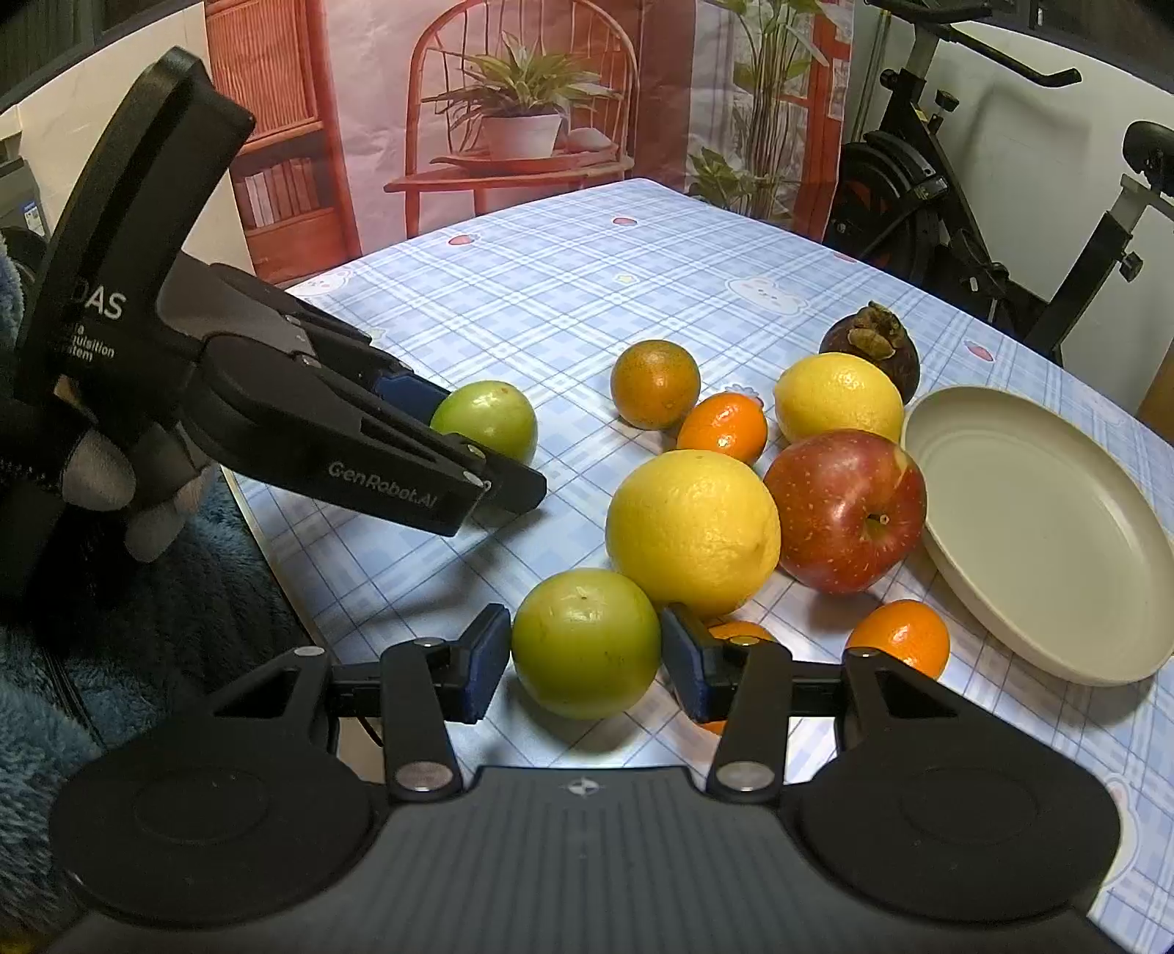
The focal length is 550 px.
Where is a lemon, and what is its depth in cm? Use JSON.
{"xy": [690, 518], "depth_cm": 16.3}
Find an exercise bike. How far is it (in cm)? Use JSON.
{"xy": [899, 194], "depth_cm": 96.1}
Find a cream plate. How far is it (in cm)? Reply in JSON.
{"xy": [1041, 534], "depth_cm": 21.4}
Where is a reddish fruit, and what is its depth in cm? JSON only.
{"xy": [850, 494], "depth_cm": 17.1}
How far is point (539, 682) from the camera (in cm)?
13.5
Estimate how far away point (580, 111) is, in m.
0.843
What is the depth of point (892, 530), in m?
0.173
